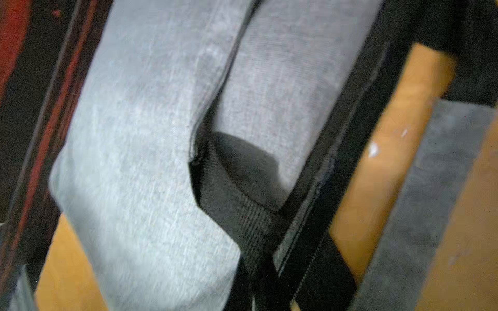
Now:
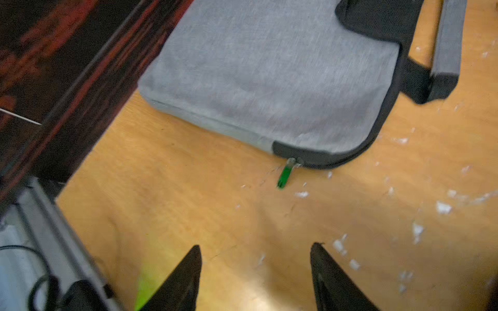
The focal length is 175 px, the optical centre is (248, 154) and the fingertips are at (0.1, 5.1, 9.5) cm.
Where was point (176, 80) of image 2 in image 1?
[72, 187]
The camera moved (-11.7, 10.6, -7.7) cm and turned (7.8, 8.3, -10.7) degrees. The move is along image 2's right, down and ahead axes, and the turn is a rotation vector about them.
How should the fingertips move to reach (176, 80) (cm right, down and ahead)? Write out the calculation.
In image 1: (72, 187)
Lens distortion: small
With the camera's turn undone = (72, 187) rotated by (-7.8, -8.3, 10.7) degrees = (-1, 177)
Parallax in x = -1 - 176 = -177 px
Pixels from centre = -1 - 248 = -249 px
Depth = (focal length · move right - pixels from centre · move ahead) / parallax = (175 · (-11.7) - (-249) · (-7.7)) / (-177) = (-2047.5 - 1917.3) / (-177) = -3964.8 / (-177) = 22.4 cm
Right of the camera ≈ -9.2 cm
Down from the camera ≈ -8.9 cm
Offset = (right, down, depth) - fingertips = (-9.2, -8.9, 22.4) - (0.1, 5.1, 9.5) = (-9.3, -14.0, 12.9) cm
Is that point where the fingertips would close? no
